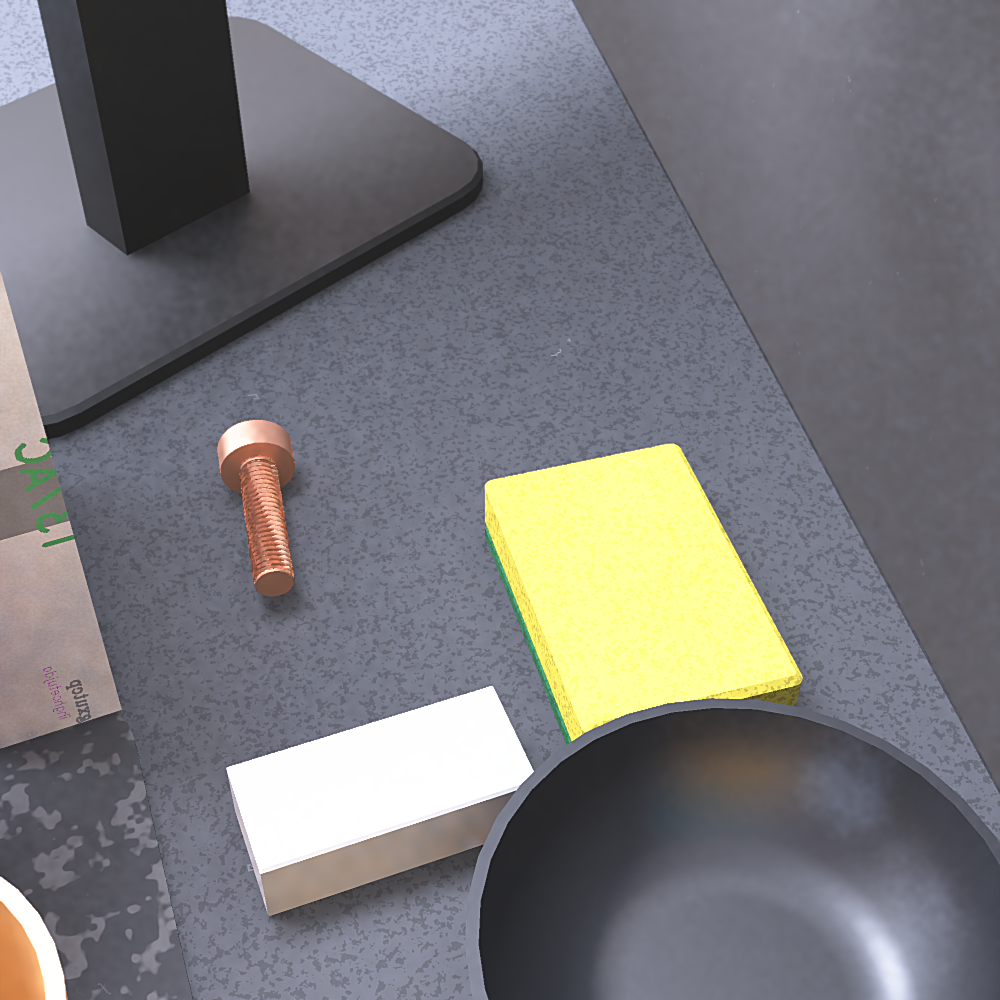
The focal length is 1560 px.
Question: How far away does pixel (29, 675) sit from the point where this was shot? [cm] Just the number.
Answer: 40

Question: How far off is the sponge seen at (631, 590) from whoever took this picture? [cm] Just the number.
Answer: 43

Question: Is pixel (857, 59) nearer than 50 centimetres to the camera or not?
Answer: no

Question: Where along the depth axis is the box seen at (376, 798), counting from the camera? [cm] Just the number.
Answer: 39

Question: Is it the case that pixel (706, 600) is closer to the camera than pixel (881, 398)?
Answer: yes

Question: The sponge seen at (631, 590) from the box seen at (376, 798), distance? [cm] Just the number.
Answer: 9

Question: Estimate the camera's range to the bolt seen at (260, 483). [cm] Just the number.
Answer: 47

